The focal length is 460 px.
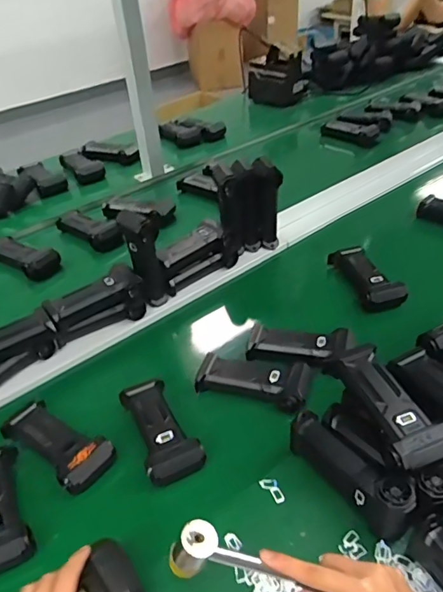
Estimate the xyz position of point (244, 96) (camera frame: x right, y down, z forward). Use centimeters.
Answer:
(8.2, -69.3, 179.6)

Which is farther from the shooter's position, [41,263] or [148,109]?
[148,109]

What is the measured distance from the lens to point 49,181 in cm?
119.5

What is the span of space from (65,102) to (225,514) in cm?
209.4

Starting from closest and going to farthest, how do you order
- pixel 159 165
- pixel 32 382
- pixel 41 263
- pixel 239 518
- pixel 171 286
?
pixel 239 518 → pixel 32 382 → pixel 171 286 → pixel 41 263 → pixel 159 165

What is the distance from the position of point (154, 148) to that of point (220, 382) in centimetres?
76.9

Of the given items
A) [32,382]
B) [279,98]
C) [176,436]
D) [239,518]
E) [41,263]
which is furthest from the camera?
[279,98]

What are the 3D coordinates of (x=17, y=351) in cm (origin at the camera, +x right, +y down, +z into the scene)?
(-30.9, 8.7, 69.6)

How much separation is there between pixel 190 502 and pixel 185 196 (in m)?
0.840

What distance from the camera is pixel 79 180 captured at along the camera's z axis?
1262 millimetres

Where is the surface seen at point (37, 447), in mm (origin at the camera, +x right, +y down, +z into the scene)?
(-242, 198, 579)

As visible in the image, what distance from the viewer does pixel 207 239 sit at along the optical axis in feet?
2.815

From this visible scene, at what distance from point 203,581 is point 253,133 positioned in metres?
1.556

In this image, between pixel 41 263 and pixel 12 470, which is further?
pixel 41 263

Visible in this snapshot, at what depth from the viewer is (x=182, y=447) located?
0.541 m

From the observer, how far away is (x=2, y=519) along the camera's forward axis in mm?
486

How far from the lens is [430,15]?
2449 millimetres

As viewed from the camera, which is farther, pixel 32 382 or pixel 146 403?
pixel 32 382

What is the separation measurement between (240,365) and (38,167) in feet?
2.937

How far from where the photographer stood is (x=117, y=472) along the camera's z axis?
573mm

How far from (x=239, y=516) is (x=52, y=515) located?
0.232m

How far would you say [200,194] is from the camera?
1198mm

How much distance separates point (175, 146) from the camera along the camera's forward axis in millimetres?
1390
